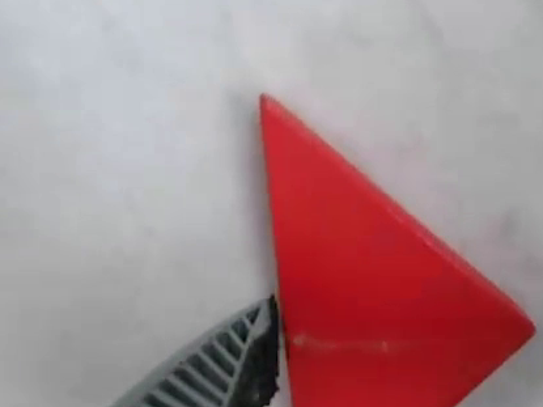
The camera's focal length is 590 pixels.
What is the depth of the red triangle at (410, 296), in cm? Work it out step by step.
Actual span ~ 4.1 cm
Edges: (283, 312), (495, 287)
Span in the image = sqrt((495 - 283)**2 + (312 - 287)**2) = 213 px
Depth = focal length * actual span / span in the image = 590 * 4.1 / 213 = 11.4 cm
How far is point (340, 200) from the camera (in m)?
0.107
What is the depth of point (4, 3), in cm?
9.6
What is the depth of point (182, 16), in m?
0.096
